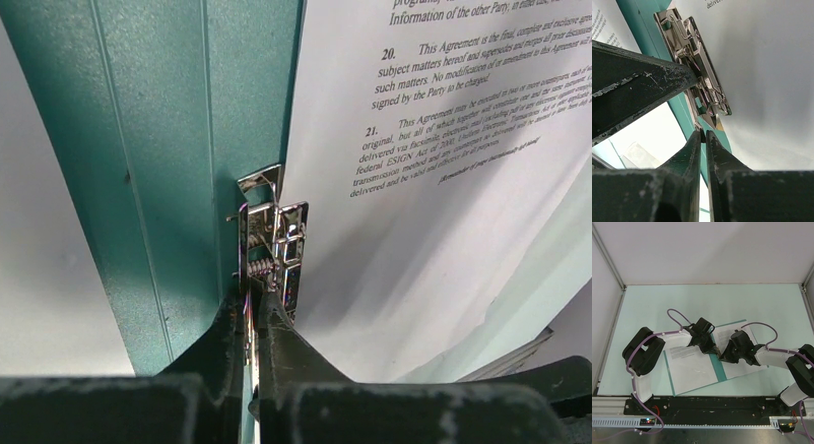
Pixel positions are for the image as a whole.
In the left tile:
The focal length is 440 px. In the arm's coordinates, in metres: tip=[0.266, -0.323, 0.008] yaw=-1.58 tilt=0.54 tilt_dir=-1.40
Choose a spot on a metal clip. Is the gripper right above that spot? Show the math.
Metal clip: pixel (271, 229)
Spot straight below the gripper: (253, 300)
Error right in the image ~ 0.005 m
Error up in the image ~ 0.032 m
Image right, in the arm's axes = (cos(yaw), sin(yaw)) = (cos(-1.58), sin(-1.58)) = (-0.009, -1.000)
Image up, in the arm's axes = (-sin(yaw), cos(yaw)) = (1.000, -0.009)
Move = error right * image right + error up * image up = 0.005 * (-0.009, -1.000) + 0.032 * (1.000, -0.009) = (0.032, -0.005) m
Goal = tip + move = (0.266, -0.323) + (0.032, -0.005) = (0.298, -0.328) m
Length of the move = sqrt(0.032**2 + (-0.005)**2) = 0.032 m
Lined up (within 0.02 m)? 0.032 >= 0.02, so no
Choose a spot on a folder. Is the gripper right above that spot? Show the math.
Folder: pixel (150, 152)
Spot straight below the gripper: (253, 300)
Error right in the image ~ -0.026 m
Error up in the image ~ 0.069 m
Image right, in the arm's axes = (cos(yaw), sin(yaw)) = (cos(-1.58), sin(-1.58)) = (-0.009, -1.000)
Image up, in the arm's axes = (-sin(yaw), cos(yaw)) = (1.000, -0.009)
Move = error right * image right + error up * image up = -0.026 * (-0.009, -1.000) + 0.069 * (1.000, -0.009) = (0.069, 0.025) m
Goal = tip + move = (0.266, -0.323) + (0.069, 0.025) = (0.335, -0.298) m
Length of the move = sqrt(0.069**2 + 0.025**2) = 0.073 m
Lined up (within 0.02 m)? 0.073 >= 0.02, so no
